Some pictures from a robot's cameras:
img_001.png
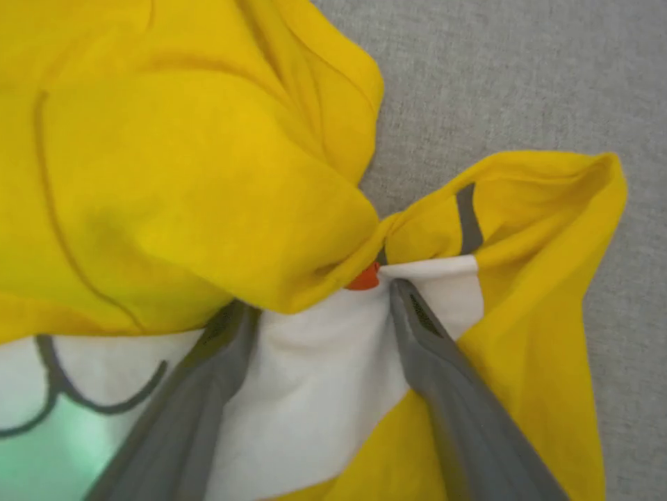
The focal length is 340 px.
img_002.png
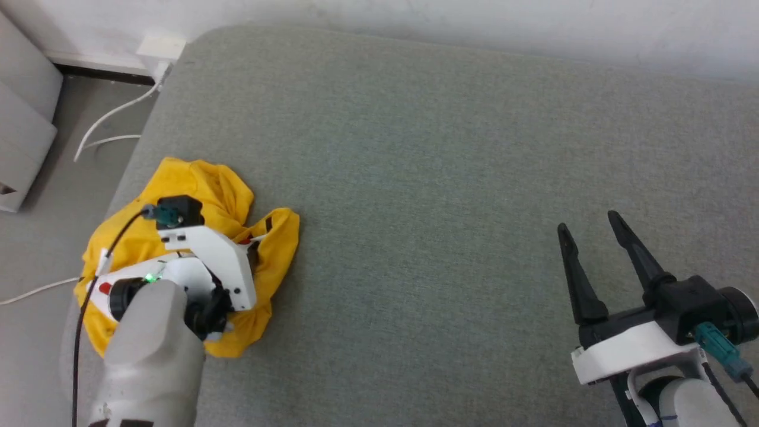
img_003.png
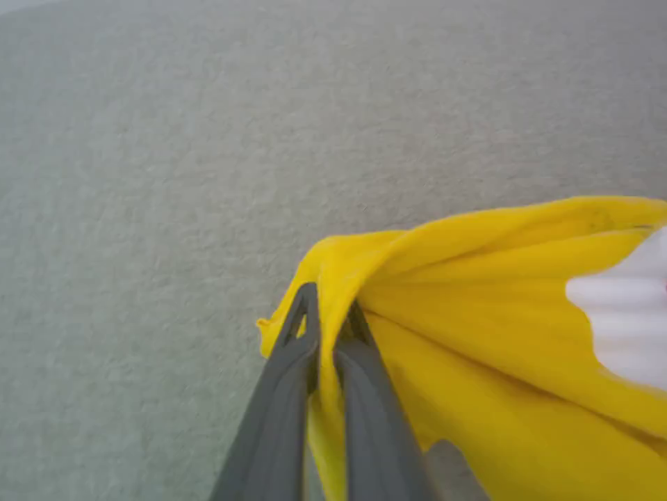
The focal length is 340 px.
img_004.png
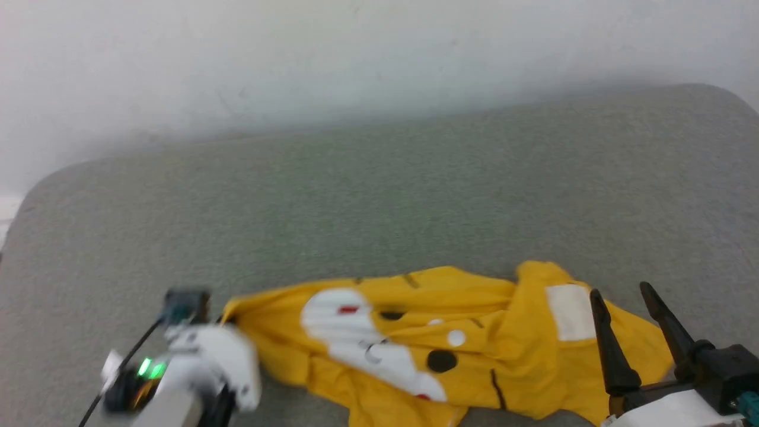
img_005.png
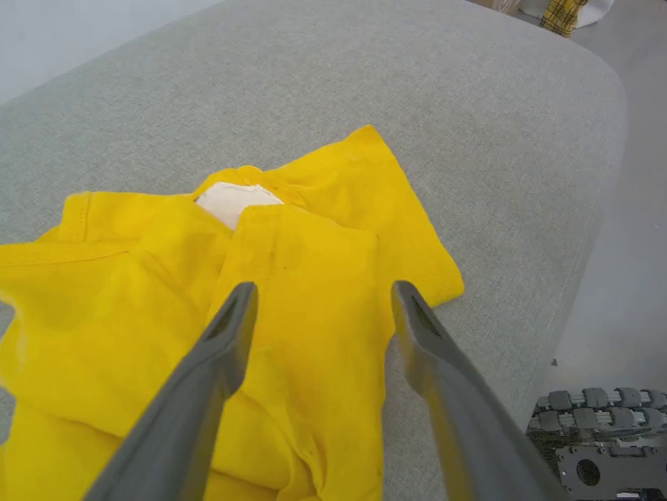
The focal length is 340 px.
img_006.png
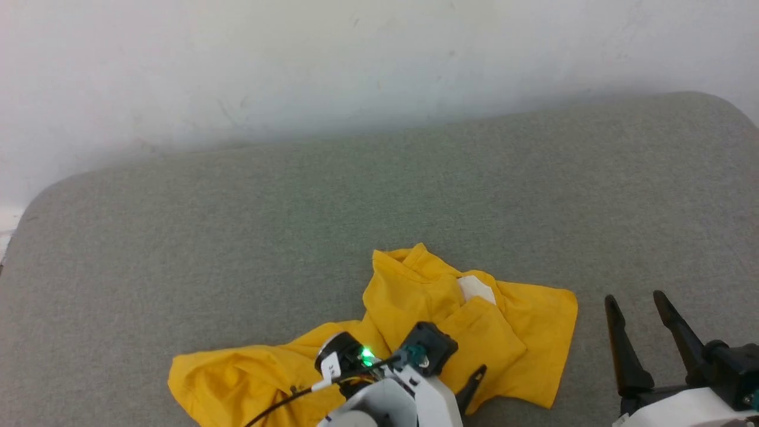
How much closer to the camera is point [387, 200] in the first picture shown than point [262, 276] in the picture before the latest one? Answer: 80 millimetres
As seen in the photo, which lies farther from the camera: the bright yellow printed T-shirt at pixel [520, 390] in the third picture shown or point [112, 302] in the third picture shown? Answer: point [112, 302] in the third picture shown
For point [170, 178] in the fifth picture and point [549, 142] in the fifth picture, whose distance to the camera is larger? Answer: point [549, 142] in the fifth picture
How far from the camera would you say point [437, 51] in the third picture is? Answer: 208 millimetres
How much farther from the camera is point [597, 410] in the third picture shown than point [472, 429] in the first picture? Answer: 43 millimetres
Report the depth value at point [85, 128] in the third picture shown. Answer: 182 millimetres
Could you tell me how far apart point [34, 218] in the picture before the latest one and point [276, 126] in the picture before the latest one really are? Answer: 178 millimetres
